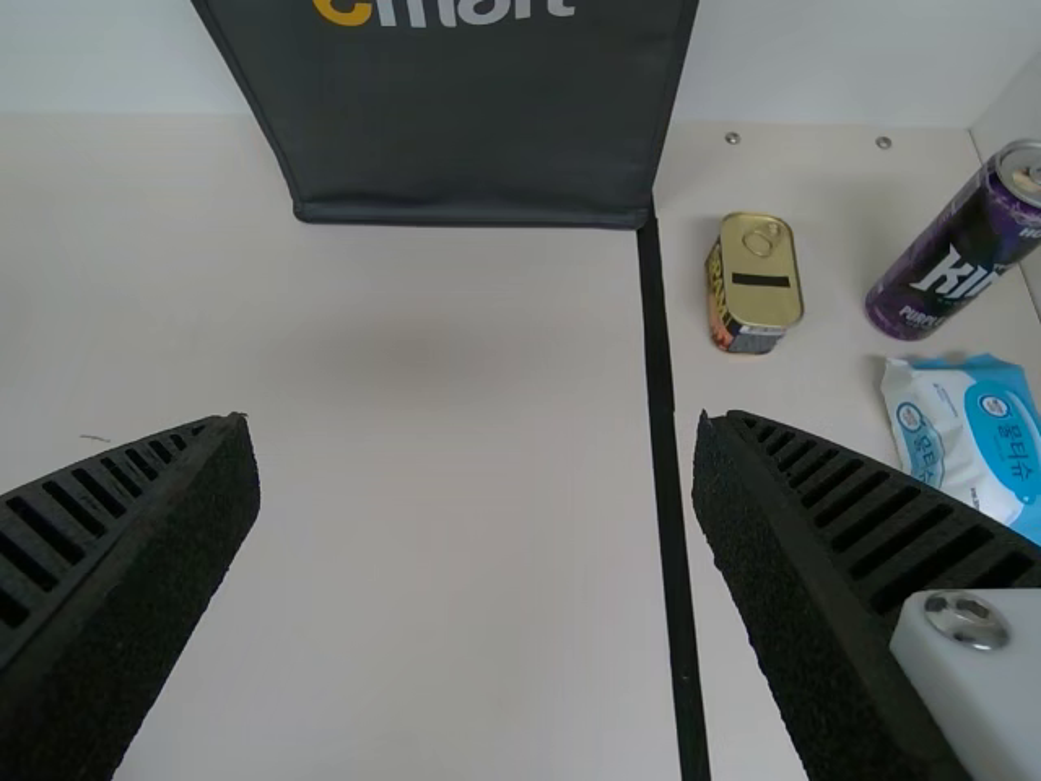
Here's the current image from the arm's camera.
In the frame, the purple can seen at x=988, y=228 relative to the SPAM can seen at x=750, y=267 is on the right.
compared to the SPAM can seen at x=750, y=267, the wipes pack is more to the right in this shot.
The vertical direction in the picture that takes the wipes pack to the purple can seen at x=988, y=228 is up.
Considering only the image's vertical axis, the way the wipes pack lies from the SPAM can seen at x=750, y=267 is down.
